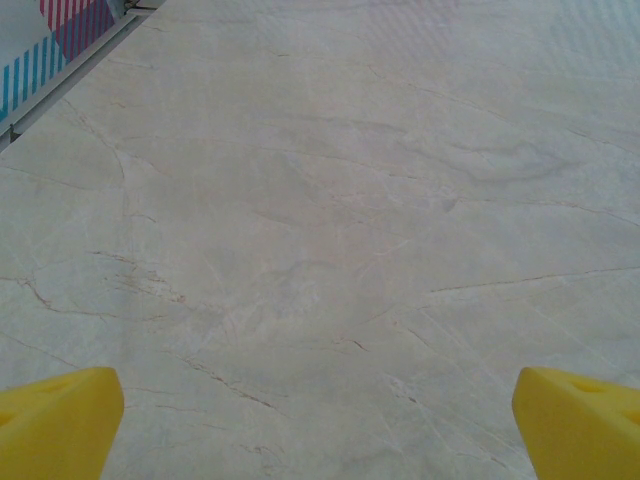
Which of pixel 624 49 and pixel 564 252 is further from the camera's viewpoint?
pixel 624 49

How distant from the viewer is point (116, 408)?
0.304 ft

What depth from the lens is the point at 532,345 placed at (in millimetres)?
151

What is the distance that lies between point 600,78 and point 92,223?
33.0 centimetres

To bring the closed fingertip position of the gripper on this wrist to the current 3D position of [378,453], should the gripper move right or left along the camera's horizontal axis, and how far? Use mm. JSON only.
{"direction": "right", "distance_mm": 21}

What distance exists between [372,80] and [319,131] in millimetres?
67

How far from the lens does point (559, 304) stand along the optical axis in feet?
0.530

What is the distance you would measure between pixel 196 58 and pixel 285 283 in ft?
0.686

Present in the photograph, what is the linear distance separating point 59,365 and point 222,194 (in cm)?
10.3

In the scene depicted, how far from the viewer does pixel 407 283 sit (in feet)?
0.555

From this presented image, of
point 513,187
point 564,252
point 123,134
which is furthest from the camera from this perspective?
point 123,134

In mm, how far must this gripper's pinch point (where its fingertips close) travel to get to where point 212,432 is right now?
63

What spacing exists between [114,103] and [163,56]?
63 millimetres

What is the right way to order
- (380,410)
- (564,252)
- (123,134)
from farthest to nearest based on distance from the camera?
(123,134)
(564,252)
(380,410)

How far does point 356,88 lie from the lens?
261 millimetres

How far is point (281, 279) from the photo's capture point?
171 mm

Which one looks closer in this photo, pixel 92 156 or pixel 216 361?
pixel 216 361

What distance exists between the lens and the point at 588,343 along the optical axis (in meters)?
0.151

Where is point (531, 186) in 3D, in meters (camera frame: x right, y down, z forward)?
(0.113, -0.029, 0.204)

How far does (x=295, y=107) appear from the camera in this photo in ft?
0.819

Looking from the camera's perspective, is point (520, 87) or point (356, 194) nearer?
point (356, 194)

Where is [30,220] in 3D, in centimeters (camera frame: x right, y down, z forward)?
(-14.2, -1.0, 19.5)

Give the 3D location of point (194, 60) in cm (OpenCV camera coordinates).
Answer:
(-8.8, -13.3, 28.8)

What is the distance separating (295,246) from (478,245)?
3.33 inches

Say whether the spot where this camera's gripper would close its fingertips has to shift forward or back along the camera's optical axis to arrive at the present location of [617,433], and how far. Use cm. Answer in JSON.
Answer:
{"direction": "back", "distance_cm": 2.9}

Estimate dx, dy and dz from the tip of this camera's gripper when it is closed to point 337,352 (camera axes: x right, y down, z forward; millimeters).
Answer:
(8, 8, 58)

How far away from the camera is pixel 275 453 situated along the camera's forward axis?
0.426 ft
